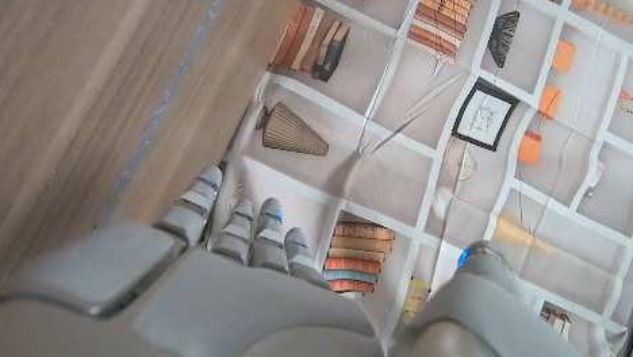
Give me the depth of point (279, 164). In centimeters, please.
The depth is 52.9 cm.

Give me the depth of point (561, 333). In centimeters, please.
The depth is 60.6 cm.

Give me the depth of point (16, 83). In centimeters, please.
The depth is 12.0 cm.

Give me the depth of point (84, 153). In centimeters, please.
The depth is 17.5 cm.

Give me the depth of point (511, 141). In centimeters, please.
The depth is 61.4 cm.

Give me the depth of point (237, 83). In centimeters, please.
The depth is 40.8 cm.

How far off is point (486, 20) from whoever took this picture, in centimeters?
62.3 cm from the camera.

In the actual world, point (237, 83) is how far from point (279, 164), in centimeters?
It comes to 16.0 cm.

